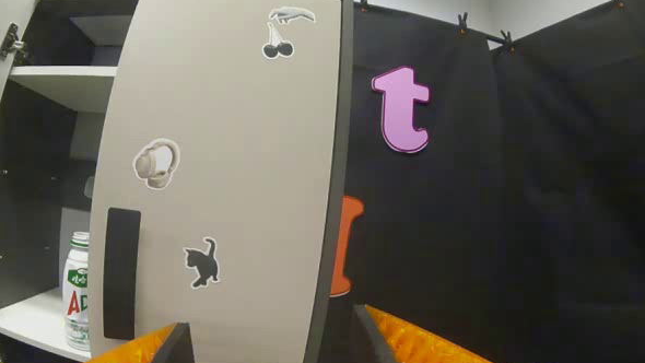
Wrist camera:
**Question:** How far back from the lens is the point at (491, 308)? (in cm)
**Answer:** 106.2cm

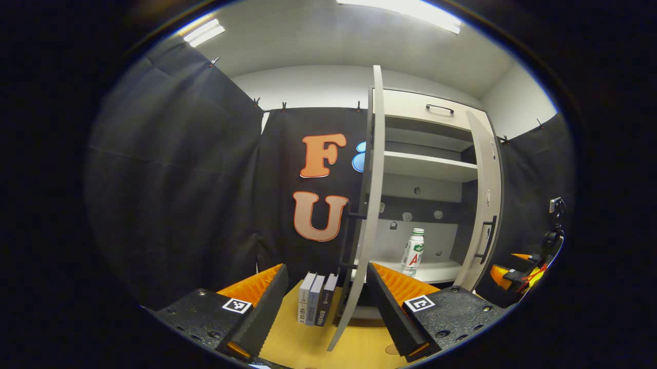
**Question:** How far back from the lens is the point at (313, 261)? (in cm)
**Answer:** 87.8cm

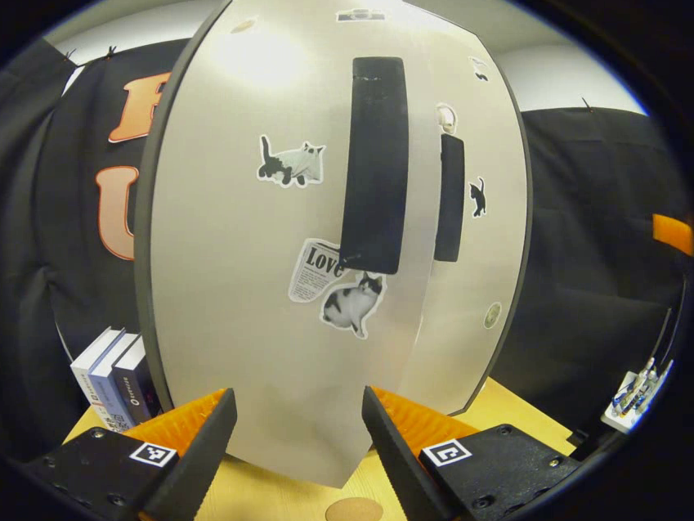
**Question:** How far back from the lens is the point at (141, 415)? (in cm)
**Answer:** 23.1cm

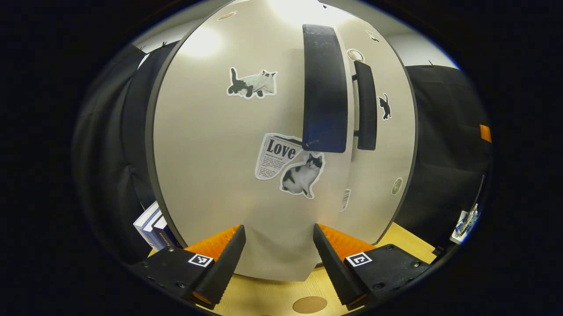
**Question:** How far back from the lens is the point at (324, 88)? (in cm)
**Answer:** 10.1cm

